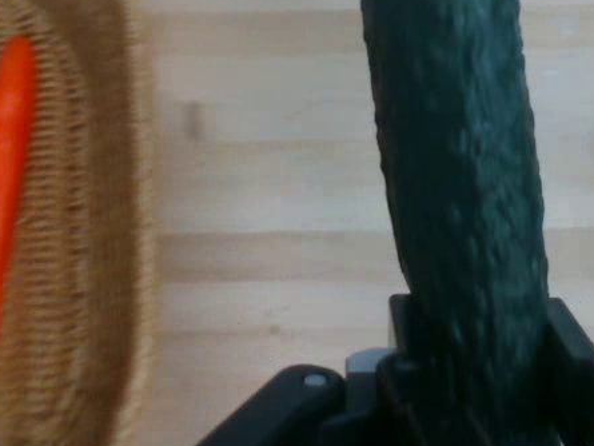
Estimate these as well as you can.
<question>What distance separates the cucumber at pixel (451, 143) from the camera?</question>
<answer>Roughly 5.6 in from the viewpoint.</answer>
<question>What distance separates the cucumber at pixel (451, 143) from the basket at pixel (78, 277)?</question>
<answer>It's about 11.4 in.</answer>
<question>Is the separation between the spot at (526, 314) and the camera under 10 in?</question>
<answer>yep</answer>
<question>Okay, the spot at (450, 134) versus the spot at (182, 44): which one's closer to the camera?</question>
<answer>Should be the spot at (450, 134).</answer>
